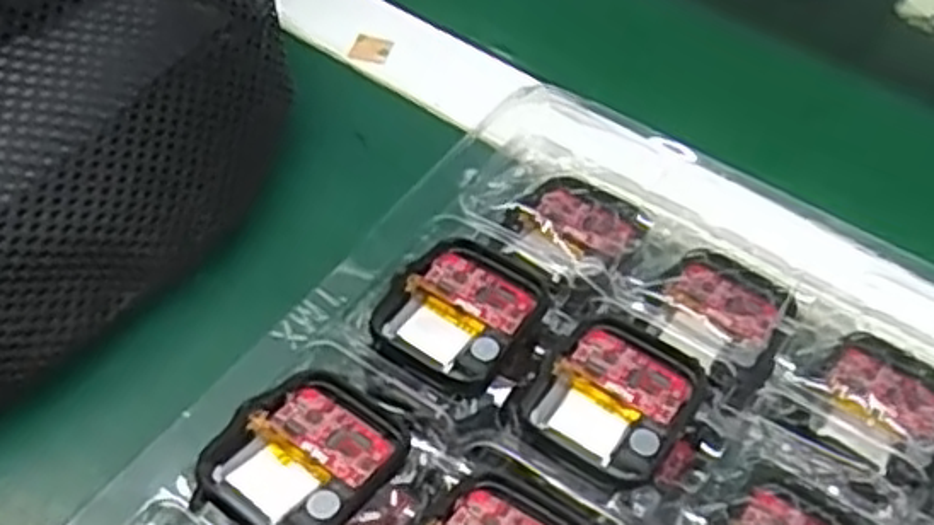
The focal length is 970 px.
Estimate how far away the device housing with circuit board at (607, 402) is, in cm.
24.7
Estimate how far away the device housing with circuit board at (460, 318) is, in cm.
26.5
